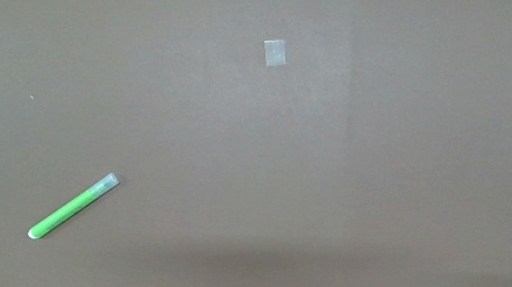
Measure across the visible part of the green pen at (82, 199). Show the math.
Physical size ≈ 13.8 cm
Edge pixels: (29, 237), (117, 176)
Apparent size = √((117 - 29)² + (237 - 176)²) = 107 px
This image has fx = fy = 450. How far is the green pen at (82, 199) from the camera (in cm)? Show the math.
Depth = focal length · physical size / apparent size = 450 · 13.8 / 107 = 58.0 cm
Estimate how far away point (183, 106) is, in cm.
54.6
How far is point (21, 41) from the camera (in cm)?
53.6
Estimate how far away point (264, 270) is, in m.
0.574
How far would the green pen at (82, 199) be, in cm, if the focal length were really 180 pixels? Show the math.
Depth = focal length · physical size / apparent size = 180 · 13.8 / 107 = 23.2 cm
